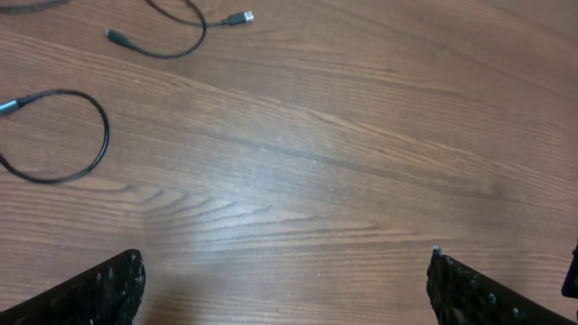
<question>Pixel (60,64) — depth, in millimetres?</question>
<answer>369 mm</answer>
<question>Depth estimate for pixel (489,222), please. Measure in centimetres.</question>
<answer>52.9 cm</answer>
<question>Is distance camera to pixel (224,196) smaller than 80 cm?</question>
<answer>yep</answer>
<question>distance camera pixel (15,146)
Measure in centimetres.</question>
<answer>33.7 cm</answer>
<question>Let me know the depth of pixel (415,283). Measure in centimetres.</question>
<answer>45.8 cm</answer>
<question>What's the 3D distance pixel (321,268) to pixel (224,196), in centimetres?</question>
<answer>17.1 cm</answer>
